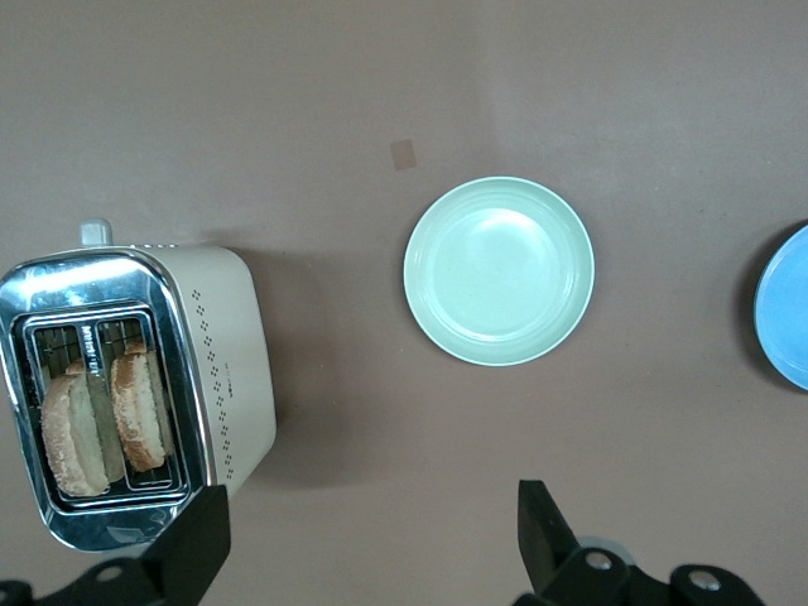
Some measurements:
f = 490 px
1. Along the line the hand is pointing, how far ahead of the fingertips does the toaster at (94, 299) lie? Use cm. Round it.
21 centimetres
2. Along the line the hand is pointing, how far ahead of the fingertips does the mint-green plate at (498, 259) lie? Use cm. Round it.
37 centimetres
3. L/R offset to the toaster from the tips? Use cm. Round it.
left 23 centimetres
4. gripper to the mint-green plate: go left or go right?
right
